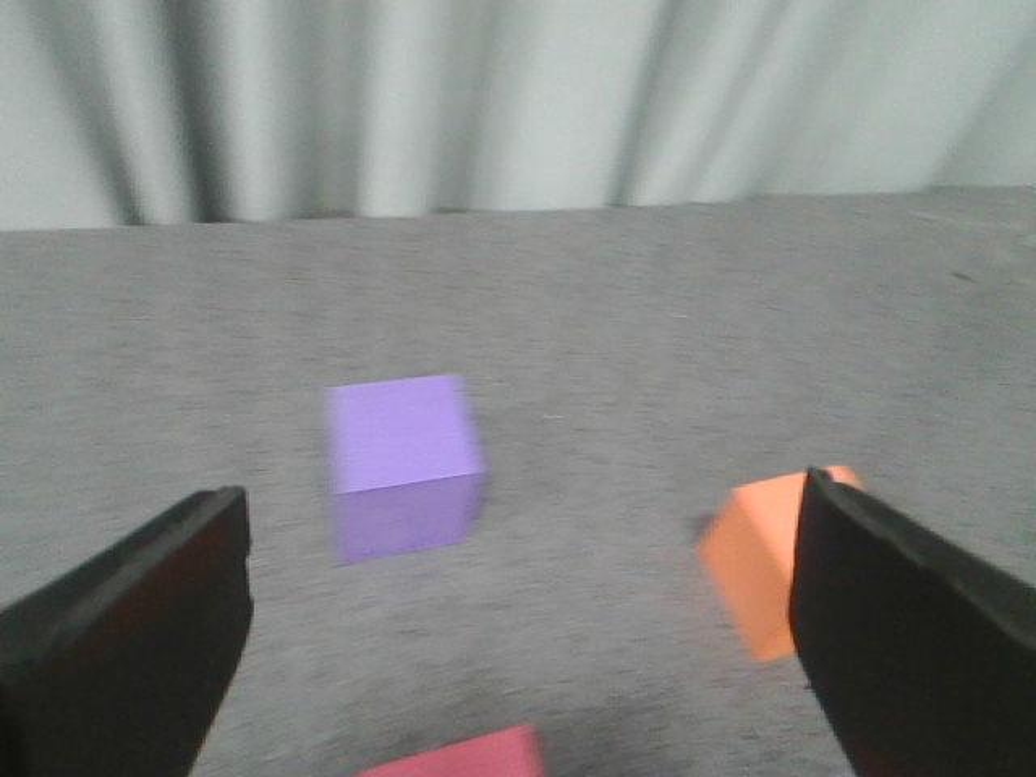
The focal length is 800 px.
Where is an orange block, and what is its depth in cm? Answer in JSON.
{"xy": [763, 559], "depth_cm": 36.1}
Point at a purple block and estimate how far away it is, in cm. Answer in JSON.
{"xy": [402, 463], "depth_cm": 34.8}
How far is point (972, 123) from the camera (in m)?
0.640
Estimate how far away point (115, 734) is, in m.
0.079
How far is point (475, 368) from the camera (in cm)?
47.4
